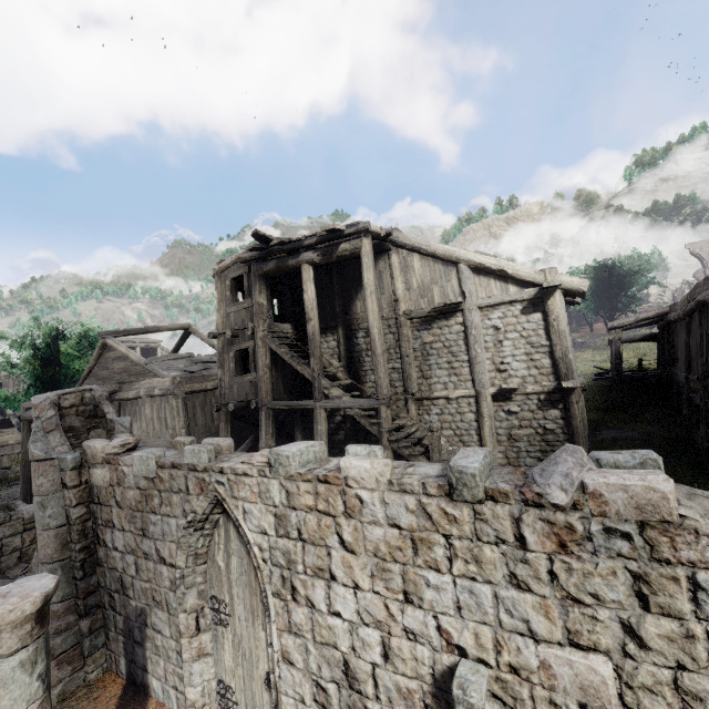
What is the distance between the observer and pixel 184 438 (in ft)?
22.2

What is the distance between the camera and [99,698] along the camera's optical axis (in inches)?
256

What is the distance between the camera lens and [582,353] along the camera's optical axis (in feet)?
123

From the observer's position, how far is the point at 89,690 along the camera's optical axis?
6738mm

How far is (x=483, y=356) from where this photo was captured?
1145 centimetres

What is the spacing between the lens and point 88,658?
694cm

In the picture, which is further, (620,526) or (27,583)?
(27,583)

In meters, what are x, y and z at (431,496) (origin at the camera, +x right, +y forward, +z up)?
(0.85, 3.92, -1.57)

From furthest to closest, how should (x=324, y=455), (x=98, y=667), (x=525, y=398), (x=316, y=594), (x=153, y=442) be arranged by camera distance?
(x=153, y=442)
(x=525, y=398)
(x=98, y=667)
(x=324, y=455)
(x=316, y=594)

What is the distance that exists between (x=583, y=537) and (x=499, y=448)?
8599 millimetres

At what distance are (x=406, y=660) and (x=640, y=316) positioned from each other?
747 inches

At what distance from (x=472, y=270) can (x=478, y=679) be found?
10580mm

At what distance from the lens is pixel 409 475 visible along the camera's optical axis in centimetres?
421

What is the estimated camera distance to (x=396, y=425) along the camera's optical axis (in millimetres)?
10898

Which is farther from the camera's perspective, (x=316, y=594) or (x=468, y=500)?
(x=316, y=594)

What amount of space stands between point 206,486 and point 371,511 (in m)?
2.92

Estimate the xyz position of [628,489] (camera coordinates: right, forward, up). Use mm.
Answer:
(2316, 2994, -1137)

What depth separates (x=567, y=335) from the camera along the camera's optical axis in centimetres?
1039

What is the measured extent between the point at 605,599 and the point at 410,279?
1077 centimetres

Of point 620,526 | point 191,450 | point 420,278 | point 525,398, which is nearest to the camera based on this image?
point 620,526

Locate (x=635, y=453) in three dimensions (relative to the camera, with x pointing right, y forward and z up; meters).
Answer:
(2.72, 3.43, -0.96)

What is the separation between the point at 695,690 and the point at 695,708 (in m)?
0.14

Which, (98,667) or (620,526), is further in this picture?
(98,667)
